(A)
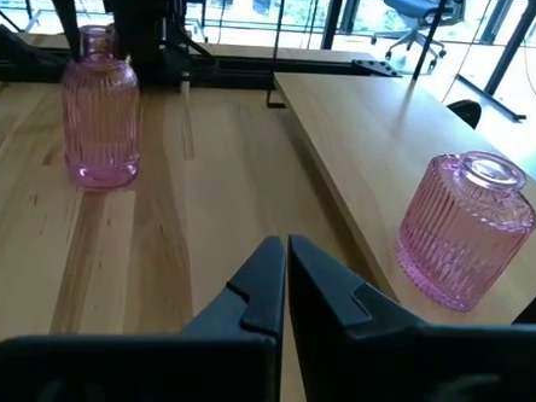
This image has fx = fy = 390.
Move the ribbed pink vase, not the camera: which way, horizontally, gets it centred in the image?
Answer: Left.
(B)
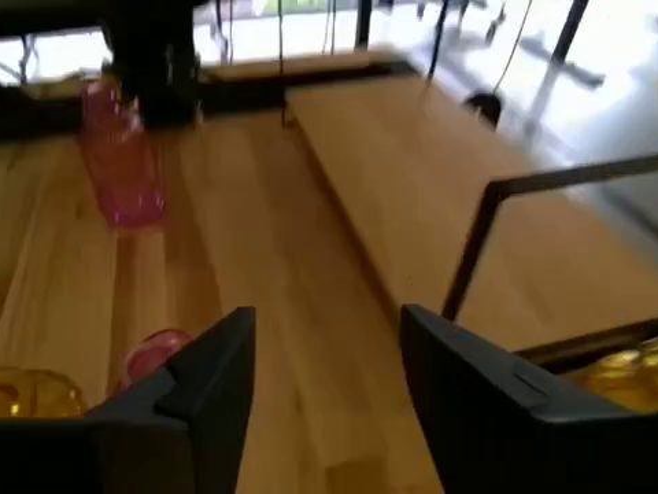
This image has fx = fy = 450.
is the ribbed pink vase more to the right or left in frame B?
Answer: Left.
